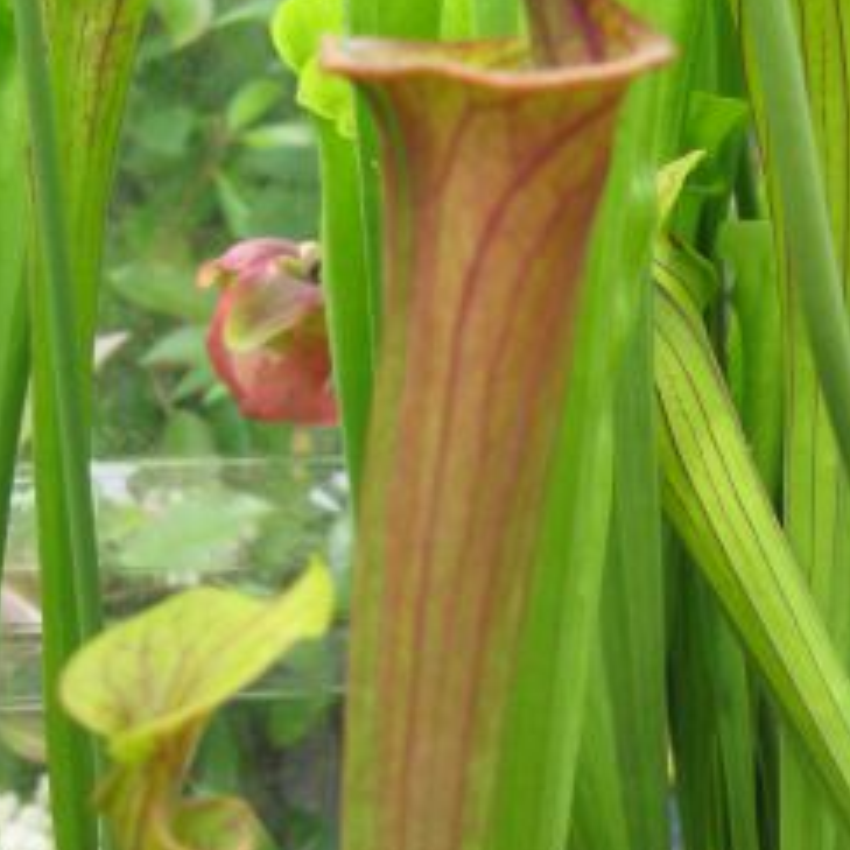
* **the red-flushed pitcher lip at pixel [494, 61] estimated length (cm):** 6.0
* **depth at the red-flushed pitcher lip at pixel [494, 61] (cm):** 58.1
